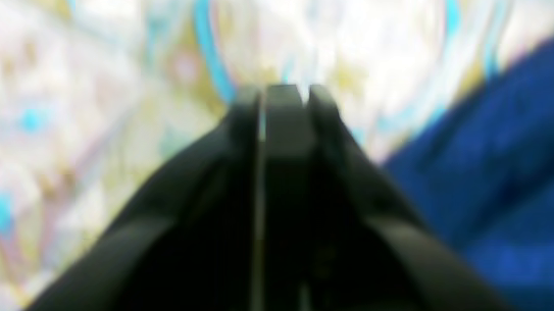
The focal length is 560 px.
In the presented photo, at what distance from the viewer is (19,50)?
18.3cm

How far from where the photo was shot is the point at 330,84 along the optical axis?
18.0 centimetres

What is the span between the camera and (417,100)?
17.8 centimetres

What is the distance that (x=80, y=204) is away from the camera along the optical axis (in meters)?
0.18

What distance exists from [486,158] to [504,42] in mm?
43

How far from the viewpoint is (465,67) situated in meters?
0.18

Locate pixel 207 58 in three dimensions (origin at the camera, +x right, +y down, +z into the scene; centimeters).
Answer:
(-2.3, -3.2, 18.2)

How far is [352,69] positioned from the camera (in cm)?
18.0

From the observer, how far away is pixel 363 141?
0.18 meters

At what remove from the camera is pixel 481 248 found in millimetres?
141

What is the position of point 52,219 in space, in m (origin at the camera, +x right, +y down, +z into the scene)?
(-0.073, 0.021, 0.180)

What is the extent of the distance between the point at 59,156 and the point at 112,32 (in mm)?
44

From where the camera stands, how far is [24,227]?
0.18 m

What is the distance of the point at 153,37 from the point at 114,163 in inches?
1.71

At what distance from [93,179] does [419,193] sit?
4.05 inches

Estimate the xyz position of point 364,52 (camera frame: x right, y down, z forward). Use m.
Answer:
(0.029, -0.033, 0.180)

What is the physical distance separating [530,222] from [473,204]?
0.70 inches

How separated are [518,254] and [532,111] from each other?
4.9 cm
